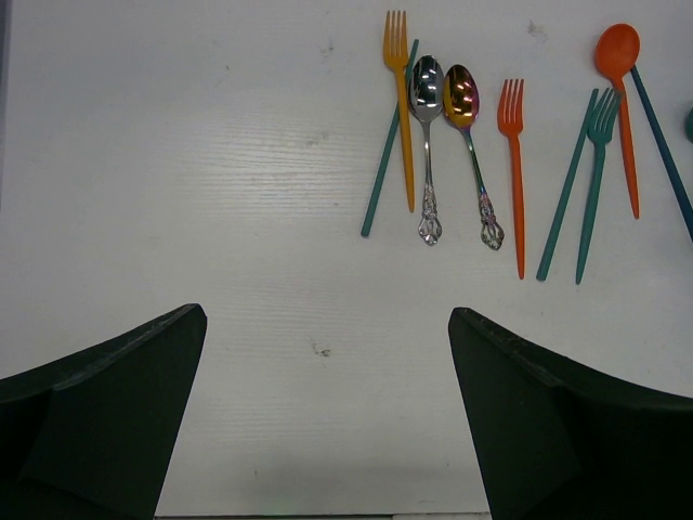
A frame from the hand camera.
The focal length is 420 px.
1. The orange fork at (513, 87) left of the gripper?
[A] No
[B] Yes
[A] No
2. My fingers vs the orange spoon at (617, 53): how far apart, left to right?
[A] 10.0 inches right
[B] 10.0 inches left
[A] 10.0 inches right
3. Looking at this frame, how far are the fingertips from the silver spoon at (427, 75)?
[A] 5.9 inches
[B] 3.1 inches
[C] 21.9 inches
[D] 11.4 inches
[D] 11.4 inches
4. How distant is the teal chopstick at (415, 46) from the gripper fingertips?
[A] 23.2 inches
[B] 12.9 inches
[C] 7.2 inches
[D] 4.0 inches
[B] 12.9 inches
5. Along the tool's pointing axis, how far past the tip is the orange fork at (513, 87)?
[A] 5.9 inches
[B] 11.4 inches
[B] 11.4 inches
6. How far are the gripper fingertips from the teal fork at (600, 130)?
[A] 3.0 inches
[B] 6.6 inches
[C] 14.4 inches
[C] 14.4 inches
